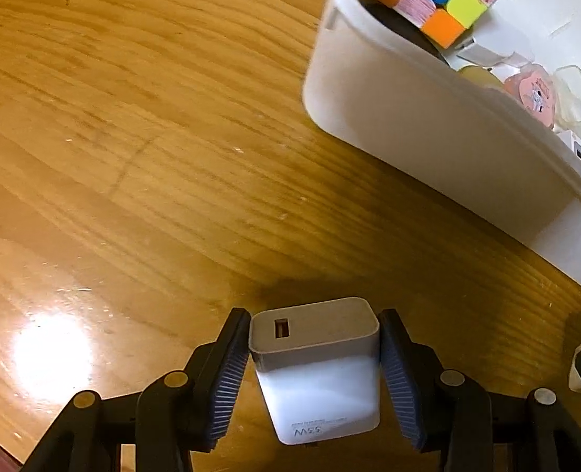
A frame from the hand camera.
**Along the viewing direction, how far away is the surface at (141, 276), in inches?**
Close to 5.3 in.

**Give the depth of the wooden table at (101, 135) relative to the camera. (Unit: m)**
It's roughly 0.132 m from the lens.

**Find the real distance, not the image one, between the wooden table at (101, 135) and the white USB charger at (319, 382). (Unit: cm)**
roughly 14.5 cm

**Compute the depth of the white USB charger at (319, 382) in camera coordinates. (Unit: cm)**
10.0 cm, roughly.

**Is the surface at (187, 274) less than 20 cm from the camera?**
Yes

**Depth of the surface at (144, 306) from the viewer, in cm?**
Roughly 13.3 cm.

